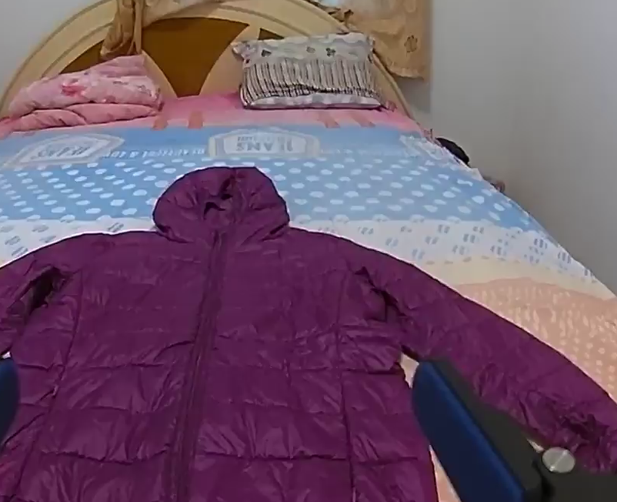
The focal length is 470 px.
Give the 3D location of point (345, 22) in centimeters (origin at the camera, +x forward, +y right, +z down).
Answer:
(190.6, 19.9, -99.0)

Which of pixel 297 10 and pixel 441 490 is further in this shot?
pixel 297 10

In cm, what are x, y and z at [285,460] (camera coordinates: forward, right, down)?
(35.7, -1.3, 17.0)

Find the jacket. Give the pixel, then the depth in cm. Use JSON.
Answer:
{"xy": [195, 424], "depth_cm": 37.6}

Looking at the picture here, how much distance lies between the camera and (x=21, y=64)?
1.780 m

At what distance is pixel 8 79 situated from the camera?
5.983ft

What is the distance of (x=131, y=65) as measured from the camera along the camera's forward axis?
1.750m

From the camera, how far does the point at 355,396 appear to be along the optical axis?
431mm

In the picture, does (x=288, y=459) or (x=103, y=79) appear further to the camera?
(x=103, y=79)

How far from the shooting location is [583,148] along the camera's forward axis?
1.630 meters

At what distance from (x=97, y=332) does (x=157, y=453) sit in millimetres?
193

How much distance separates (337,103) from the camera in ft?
5.693

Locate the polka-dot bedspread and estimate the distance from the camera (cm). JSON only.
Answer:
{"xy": [534, 301], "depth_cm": 60.7}

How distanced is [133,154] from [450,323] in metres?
0.950

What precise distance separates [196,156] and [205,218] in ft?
1.402

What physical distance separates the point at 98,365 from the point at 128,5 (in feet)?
5.879

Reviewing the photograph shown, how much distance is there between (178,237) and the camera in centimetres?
69.9

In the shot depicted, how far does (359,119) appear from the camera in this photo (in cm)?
160.1

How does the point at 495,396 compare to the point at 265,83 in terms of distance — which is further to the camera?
the point at 265,83
